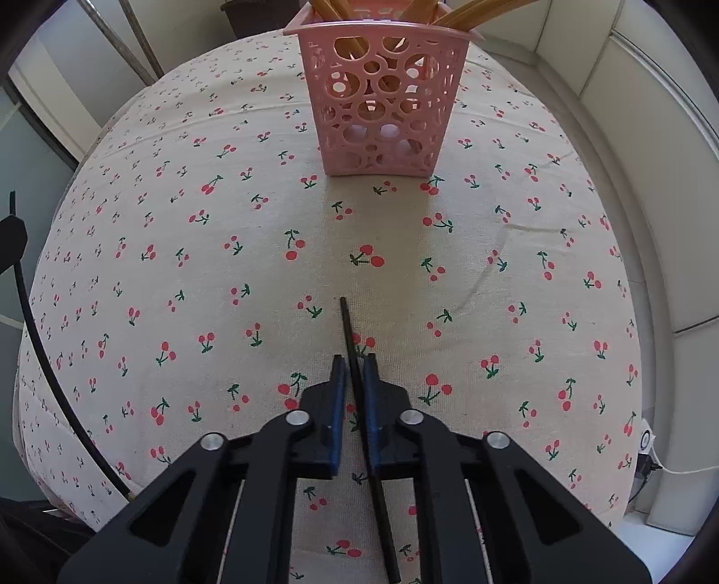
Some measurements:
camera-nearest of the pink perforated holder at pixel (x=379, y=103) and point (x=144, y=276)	the pink perforated holder at pixel (x=379, y=103)
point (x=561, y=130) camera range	0.179 metres
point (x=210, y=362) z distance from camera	0.131 metres
